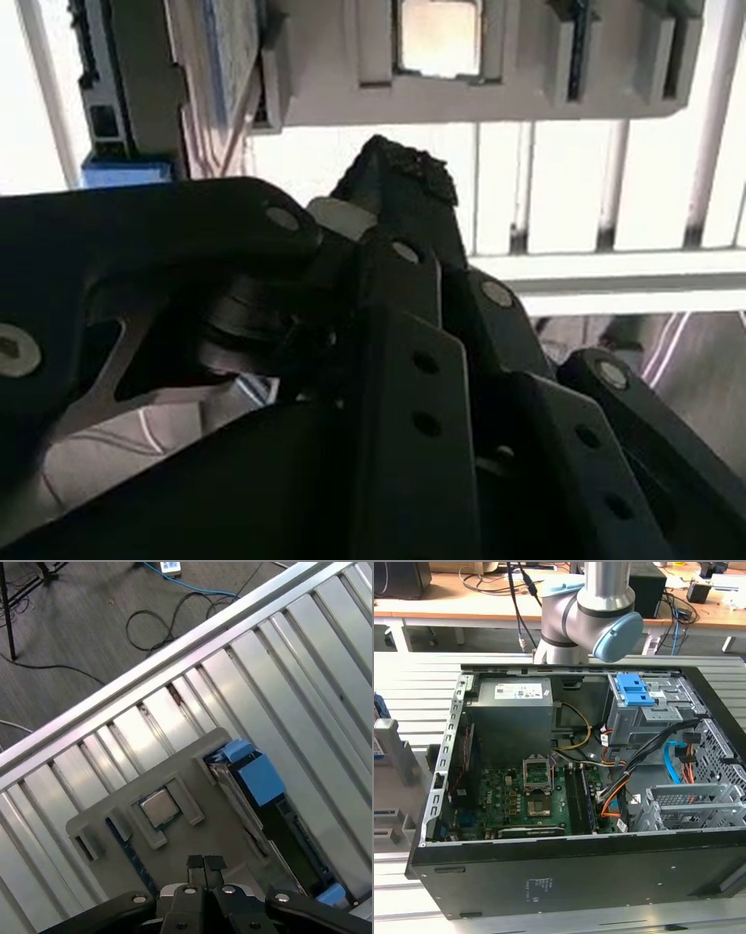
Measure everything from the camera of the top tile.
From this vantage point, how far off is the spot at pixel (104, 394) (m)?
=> 0.096 m
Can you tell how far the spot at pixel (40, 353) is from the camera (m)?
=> 0.074 m
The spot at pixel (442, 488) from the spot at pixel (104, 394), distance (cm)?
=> 4.3 cm
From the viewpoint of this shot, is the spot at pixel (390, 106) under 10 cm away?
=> Nope
